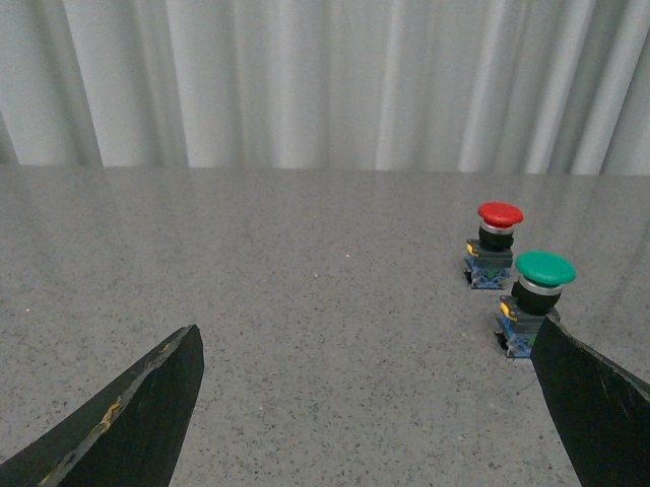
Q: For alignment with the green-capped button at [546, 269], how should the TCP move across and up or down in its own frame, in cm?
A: right: 14.2, down: 8.3
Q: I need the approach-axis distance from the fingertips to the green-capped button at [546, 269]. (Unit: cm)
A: 15.3
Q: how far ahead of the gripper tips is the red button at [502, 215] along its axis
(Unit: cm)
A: 23.8
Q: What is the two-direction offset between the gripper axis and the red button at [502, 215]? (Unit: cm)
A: right: 14.4, down: 8.2
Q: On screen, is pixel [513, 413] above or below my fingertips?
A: below
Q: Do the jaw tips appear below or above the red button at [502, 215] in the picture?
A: below
